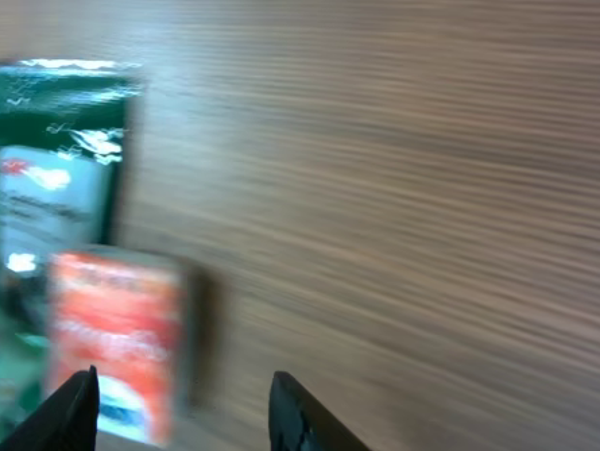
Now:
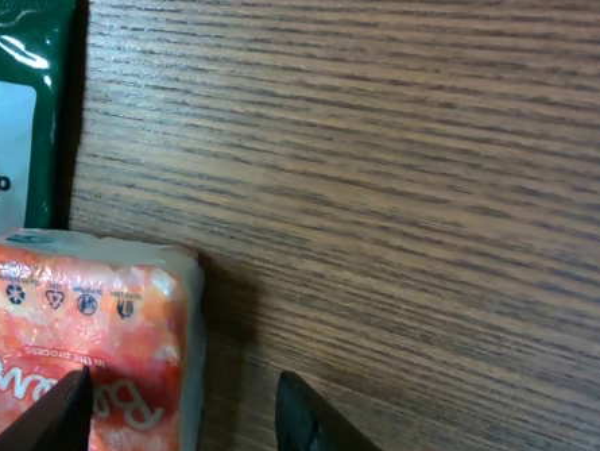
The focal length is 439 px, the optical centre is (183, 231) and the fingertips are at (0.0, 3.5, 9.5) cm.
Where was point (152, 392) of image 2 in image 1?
[161, 339]
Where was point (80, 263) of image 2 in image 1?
[123, 264]
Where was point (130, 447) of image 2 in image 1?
[146, 371]
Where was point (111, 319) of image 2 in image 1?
[139, 295]
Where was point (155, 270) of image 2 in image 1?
[168, 270]
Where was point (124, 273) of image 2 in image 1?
[147, 270]
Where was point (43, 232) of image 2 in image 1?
[101, 246]
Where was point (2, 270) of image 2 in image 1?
[77, 266]
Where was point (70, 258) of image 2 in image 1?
[117, 261]
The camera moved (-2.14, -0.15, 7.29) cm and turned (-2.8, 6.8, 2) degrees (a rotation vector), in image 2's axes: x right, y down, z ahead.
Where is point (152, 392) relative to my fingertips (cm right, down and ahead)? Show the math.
In image 1: (161, 339)
Lens distortion: small
Without the rotation = (161, 339) rotated by (2.8, -6.8, -2) degrees = (112, 319)
Disparity in y = 319 − 392 = -73 px
Pixels from centre = 319 − 231 = 88 px
Depth = (focal length × move down − pixels from centre × move ahead) ÷ disparity = (439 × (-0.15) − 88 × 7.29) ÷ (-73) = (-65.85 − 641.52) ÷ (-73) = -707.37 ÷ (-73) = 9.7 cm
Right of the camera = (x − centre x) × depth ÷ focal length = (152 − 183) × 9.7 ÷ 439 = -0.7 cm
Down from the camera = (y − centre y) × depth ÷ focal length = (392 − 231) × 9.7 ÷ 439 = 3.6 cm
Offset = (right, down, depth) − fingertips = (-0.7, 3.6, 9.7) − (0.0, 3.5, 9.5) = (-0.7, 0.1, 0.2) cm
Would closing now pinch that exact spot? yes
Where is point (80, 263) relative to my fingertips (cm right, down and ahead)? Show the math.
In image 1: (123, 264)
Lens distortion: small
Without the rotation = (123, 264) rotated by (2.8, -6.8, -2) degrees = (70, 246)
Disparity in y = 246 − 263 = -17 px
Pixels from centre = 246 − 231 = 15 px
Depth = (focal length × move down − pixels from centre × move ahead) ÷ disparity = (439 × (-0.15) − 15 × 7.29) ÷ (-17) = (-65.85 − 109.35) ÷ (-17) = -175.2 ÷ (-17) = 10.3 cm
Right of the camera = (x − centre x) × depth ÷ focal length = (80 − 183) × 10.3 ÷ 439 = -2.4 cm
Down from the camera = (y − centre y) × depth ÷ focal length = (263 − 231) × 10.3 ÷ 439 = 0.8 cm
Offset = (right, down, depth) − fingertips = (-2.4, 0.8, 10.3) − (0.0, 3.5, 9.5) = (-2.4, -2.7, 0.8) cm
Would closing now pinch that exact spot? no
